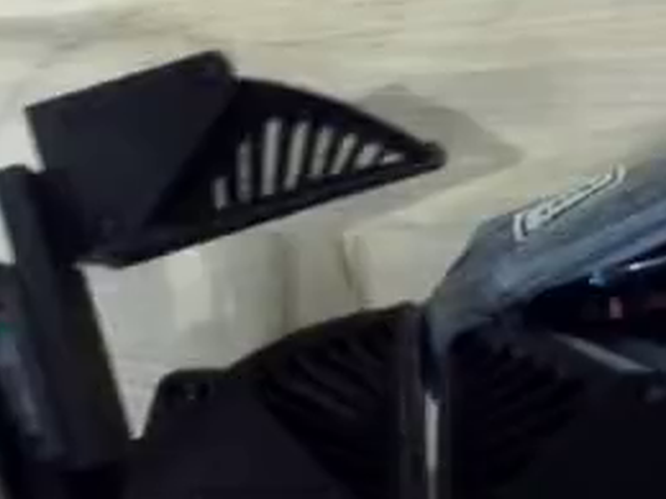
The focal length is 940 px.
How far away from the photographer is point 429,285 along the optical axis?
0.338 m

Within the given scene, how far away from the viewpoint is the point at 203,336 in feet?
1.240

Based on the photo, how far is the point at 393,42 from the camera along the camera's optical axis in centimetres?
34.5

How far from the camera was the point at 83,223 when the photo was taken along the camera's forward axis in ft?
0.766

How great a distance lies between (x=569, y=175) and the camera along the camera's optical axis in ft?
1.045

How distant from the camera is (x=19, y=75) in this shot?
1.367 feet

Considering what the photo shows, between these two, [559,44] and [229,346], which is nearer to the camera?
[559,44]

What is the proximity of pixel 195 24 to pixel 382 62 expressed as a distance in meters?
0.083

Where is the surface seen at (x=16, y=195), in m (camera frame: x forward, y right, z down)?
(0.224, -0.072, -0.012)

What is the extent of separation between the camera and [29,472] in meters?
0.215

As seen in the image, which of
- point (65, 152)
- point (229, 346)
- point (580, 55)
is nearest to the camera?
point (65, 152)

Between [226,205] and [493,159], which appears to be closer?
[226,205]

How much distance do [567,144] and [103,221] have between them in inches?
6.41

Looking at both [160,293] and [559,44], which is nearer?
[559,44]

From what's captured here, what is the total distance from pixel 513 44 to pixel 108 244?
165 millimetres

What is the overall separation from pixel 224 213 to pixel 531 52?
0.450 ft

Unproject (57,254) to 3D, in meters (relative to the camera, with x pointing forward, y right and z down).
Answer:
(0.225, -0.064, 0.001)

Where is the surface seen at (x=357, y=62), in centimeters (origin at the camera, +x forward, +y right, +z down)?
(35.1, 0.9, -7.0)

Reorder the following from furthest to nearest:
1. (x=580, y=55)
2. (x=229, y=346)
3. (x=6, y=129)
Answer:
(x=6, y=129) > (x=229, y=346) > (x=580, y=55)

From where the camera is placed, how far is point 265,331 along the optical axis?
367 millimetres

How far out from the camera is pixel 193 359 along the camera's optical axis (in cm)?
38.0

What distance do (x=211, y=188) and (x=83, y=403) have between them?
0.205ft

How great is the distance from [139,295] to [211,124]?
16.9 cm
